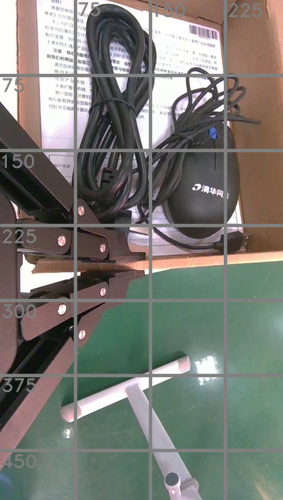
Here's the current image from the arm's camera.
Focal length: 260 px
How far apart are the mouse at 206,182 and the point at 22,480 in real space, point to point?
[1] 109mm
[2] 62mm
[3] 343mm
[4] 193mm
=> [3] 343mm
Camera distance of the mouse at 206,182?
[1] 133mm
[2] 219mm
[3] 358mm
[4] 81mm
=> [2] 219mm
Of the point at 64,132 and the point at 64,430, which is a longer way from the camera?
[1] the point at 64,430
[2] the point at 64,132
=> [1] the point at 64,430
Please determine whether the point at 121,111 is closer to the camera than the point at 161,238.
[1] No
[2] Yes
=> [2] Yes
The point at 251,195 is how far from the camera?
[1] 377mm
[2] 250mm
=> [2] 250mm
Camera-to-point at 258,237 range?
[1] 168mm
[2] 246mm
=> [2] 246mm
